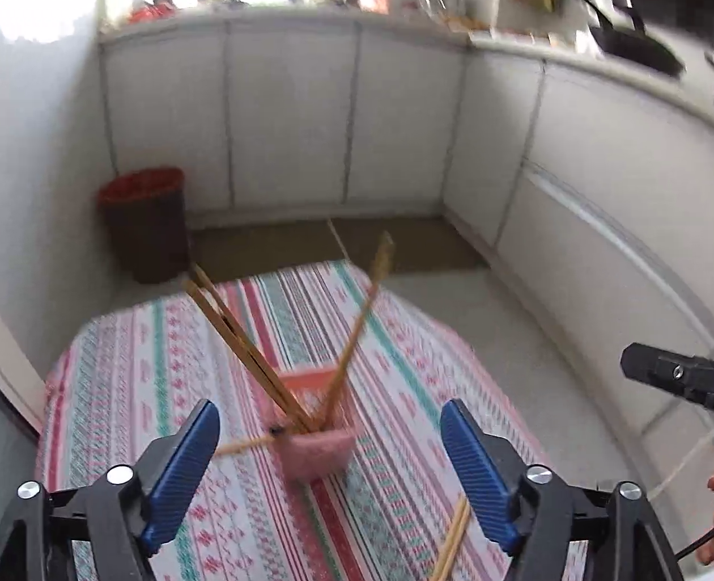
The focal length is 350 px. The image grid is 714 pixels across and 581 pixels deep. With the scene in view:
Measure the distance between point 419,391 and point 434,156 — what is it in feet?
3.398

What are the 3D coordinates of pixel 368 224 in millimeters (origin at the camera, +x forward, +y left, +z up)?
(1282, -44, 245)

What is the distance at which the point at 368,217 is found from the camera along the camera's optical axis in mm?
1318

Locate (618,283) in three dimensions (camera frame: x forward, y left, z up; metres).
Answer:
(0.630, -0.595, 0.028)

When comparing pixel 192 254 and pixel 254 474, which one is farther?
pixel 192 254

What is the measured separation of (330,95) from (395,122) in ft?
0.813

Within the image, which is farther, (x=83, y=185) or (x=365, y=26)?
(x=365, y=26)

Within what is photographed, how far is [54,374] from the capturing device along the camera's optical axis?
1.136ft

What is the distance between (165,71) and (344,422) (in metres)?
1.052

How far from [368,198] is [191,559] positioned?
1.213 meters

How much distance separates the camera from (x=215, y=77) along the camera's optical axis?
83.5cm

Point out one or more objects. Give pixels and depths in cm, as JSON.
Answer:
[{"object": "patterned tablecloth", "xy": [230, 569], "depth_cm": 22.5}, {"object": "pink utensil holder", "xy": [318, 443], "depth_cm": 25.7}, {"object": "red-lined trash bin", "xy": [144, 221], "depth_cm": 79.0}]

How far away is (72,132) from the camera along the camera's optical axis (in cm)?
57.9

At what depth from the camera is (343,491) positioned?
30.8cm

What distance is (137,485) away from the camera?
61 millimetres

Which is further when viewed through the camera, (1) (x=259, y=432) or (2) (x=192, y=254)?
(2) (x=192, y=254)

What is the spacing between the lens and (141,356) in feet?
1.323

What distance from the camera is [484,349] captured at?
85.4 cm
